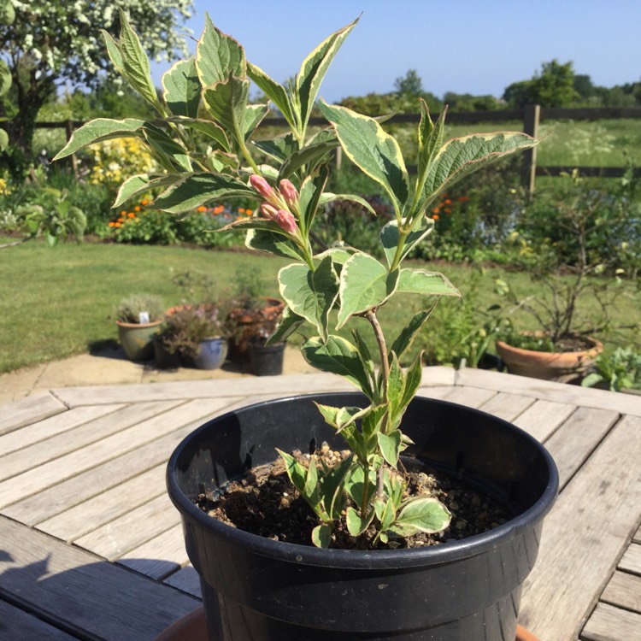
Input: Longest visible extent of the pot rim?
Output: 20.1 centimeters
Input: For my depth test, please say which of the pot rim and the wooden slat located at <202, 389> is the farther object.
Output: The wooden slat
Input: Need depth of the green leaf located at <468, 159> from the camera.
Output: 58.1 centimeters
